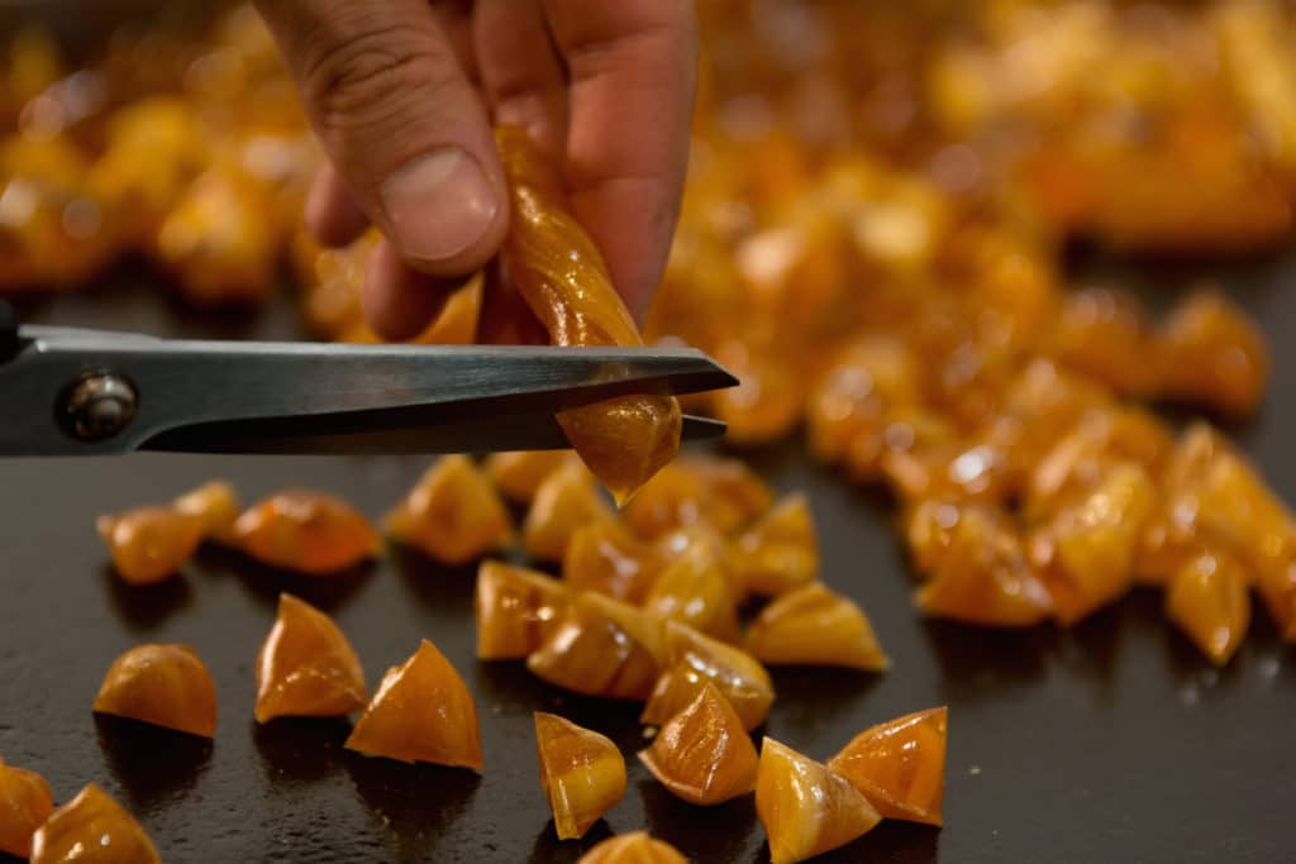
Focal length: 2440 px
Q: Compute the norm of the vector from the scissor pivot screw @ 98,406 to the scissor blade @ 389,435.
A: ~39 mm.
Q: camera to the scissor pivot screw distance pls
A: ~310 mm.
Q: i need the depth for the scissor blade @ 389,435
A: ~326 mm.
Q: What distance separates the point at 1202,586 from the camera?
A: ~382 mm.
Q: depth from camera for the point at 1021,491
A: ~424 mm.
